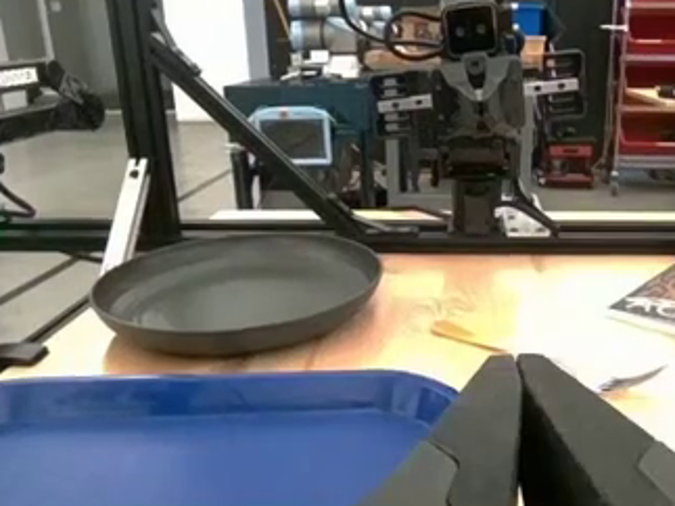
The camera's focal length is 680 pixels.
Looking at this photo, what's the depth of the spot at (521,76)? Close to 55cm.
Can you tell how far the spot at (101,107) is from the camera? It's roughly 108cm from the lens.
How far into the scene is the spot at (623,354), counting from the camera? The depth is 49cm.
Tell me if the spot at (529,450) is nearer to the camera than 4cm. nope
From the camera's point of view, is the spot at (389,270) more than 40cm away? yep
